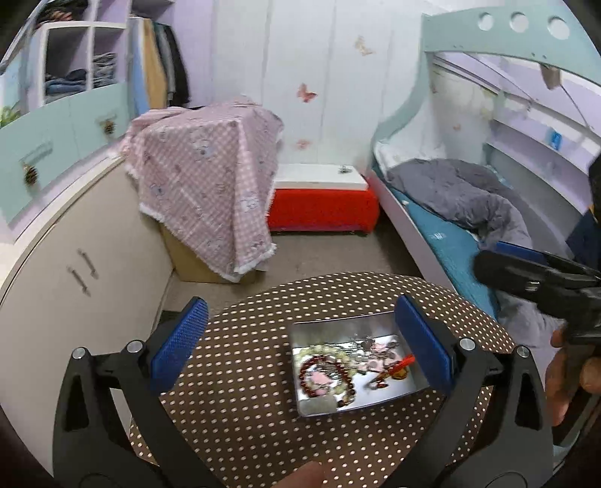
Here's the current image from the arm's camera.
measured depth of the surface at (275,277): 49.0 inches
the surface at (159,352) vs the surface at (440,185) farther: The surface at (440,185)
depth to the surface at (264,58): 43.3 inches
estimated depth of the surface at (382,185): 54.1 inches
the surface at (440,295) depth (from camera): 12.4 inches
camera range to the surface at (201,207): 33.8 inches
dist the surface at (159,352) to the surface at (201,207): 34.6 inches
